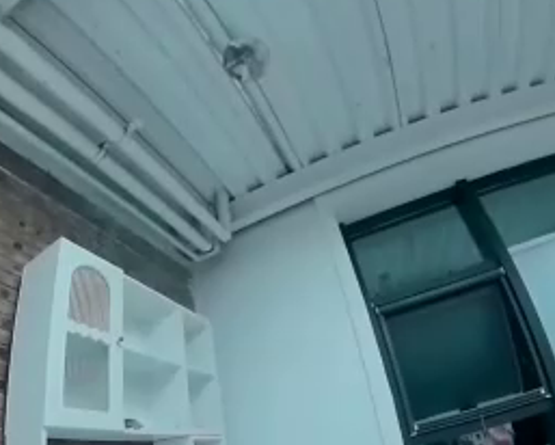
Question: Determine whether the point at (214, 413) is located at a distance greater than 2 feet from the camera. Yes or no?
Answer: Yes.

Question: Estimate how far from the lens the point at (223, 132) is. Round it. Write numbers in words.
Answer: Seven feet.

Question: Is the distance from the camera to the point at (249, 91) greater than the distance to the point at (214, 262)? Yes or no?
Answer: No.

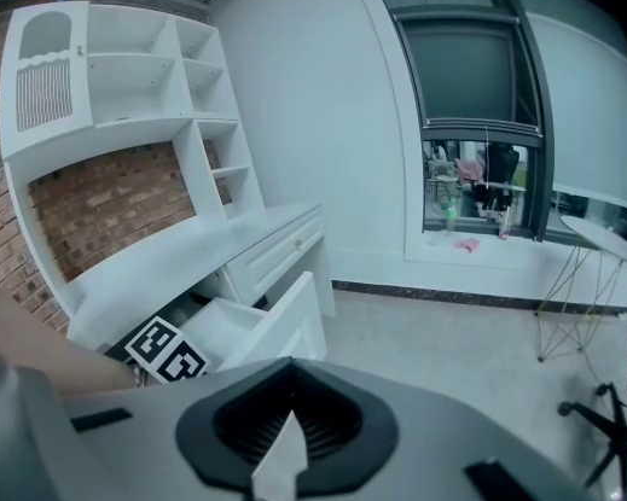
Question: Determine whether the point at (340, 318) is located at a distance greater than 6 feet from the camera. Yes or no?
Answer: No.

Question: Estimate how far from the lens the point at (331, 303) is. Round it. Write numbers in words.
Answer: Four feet.

Question: Is the distance from the camera to the point at (387, 240) greater than the distance to the point at (239, 301)? Yes or no?
Answer: Yes.

